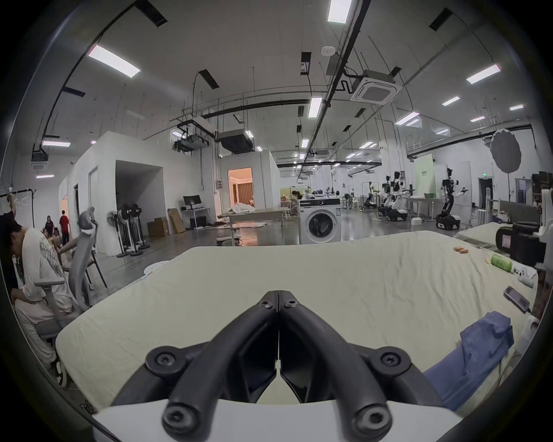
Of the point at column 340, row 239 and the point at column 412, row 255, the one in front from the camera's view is the point at column 412, row 255.
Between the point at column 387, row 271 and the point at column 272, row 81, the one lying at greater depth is the point at column 272, row 81.
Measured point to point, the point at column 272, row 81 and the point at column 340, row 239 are 5.8 m apart.
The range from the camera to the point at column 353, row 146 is 8.0 m.
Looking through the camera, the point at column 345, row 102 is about 5.7 m away.
